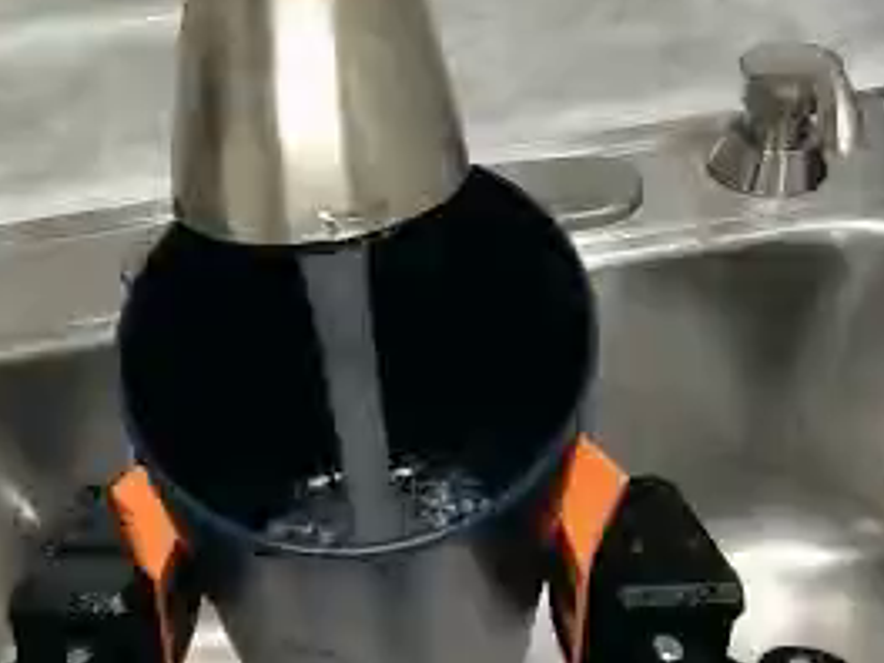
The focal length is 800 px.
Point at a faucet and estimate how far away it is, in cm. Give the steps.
Location: (761, 169)
Edge pixels: (769, 194), (817, 48)
Size in the image = √((817 - 769)² + (194 - 48)²) = 154 px
Real size ≈ 7.2 cm
Distance = focal length × real size / size in the image = 800 × 7.2 / 154 = 37.4 cm
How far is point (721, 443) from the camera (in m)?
0.436
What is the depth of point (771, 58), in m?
0.361
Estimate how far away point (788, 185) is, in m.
0.381
